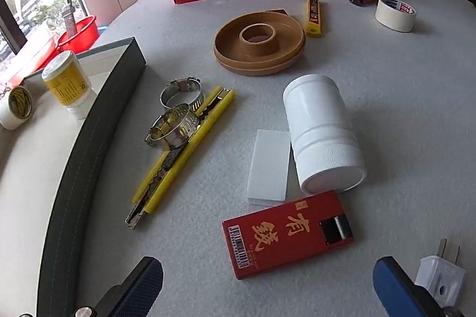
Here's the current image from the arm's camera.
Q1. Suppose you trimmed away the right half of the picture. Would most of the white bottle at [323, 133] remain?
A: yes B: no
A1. B

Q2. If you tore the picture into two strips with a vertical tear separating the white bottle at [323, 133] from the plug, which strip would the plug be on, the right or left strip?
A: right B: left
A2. A

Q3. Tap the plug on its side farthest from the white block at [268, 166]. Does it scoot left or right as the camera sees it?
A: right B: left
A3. B

